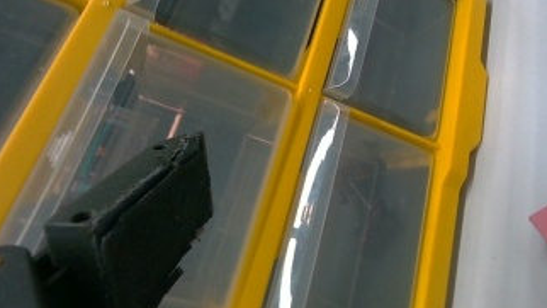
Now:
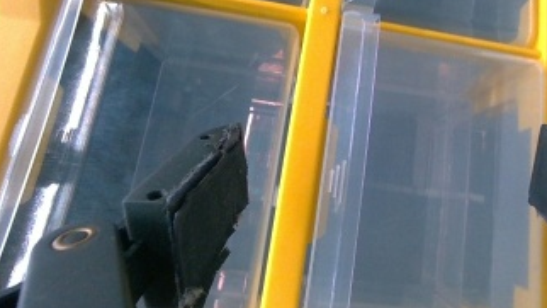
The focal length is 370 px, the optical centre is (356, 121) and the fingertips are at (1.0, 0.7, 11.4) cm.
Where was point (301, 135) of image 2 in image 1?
[41, 105]
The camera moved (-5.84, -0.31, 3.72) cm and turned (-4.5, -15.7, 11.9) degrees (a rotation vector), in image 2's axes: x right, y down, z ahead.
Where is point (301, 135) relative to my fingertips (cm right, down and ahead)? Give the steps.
Match in image 1: (41, 105)
Lens distortion: small
Corrected for the turn = (41, 105) rotated by (4.5, 15.7, -11.9) degrees = (185, 126)
Parallax in x = 185 - 301 = -116 px
Pixels from centre = 185 - 356 = -171 px
Depth = (focal length · move right - pixels from centre · move ahead) / parallax = (370 · (-5.84) - (-171) · 3.72) / (-116) = (-2160.8 - (-636.12)) / (-116) = -1524.68 / (-116) = 13.1 cm
Right of the camera = (x - centre x) · depth / focal length = (301 - 356) · 13.1 / 370 = -1.9 cm
Down from the camera = (y - centre y) · depth / focal length = (135 - 121) · 13.1 / 370 = 0.5 cm
Offset = (right, down, depth) - fingertips = (-1.9, 0.5, 13.1) - (1.0, 0.7, 11.4) = (-2.9, -0.2, 1.7) cm
Is that point where the fingertips would close? no
